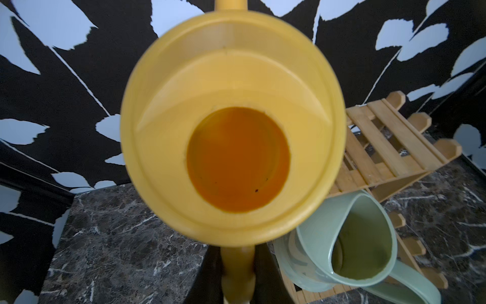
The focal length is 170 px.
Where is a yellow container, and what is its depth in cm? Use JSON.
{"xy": [233, 58], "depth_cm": 6.0}
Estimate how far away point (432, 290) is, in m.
0.174
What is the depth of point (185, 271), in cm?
39.6
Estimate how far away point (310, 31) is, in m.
0.292
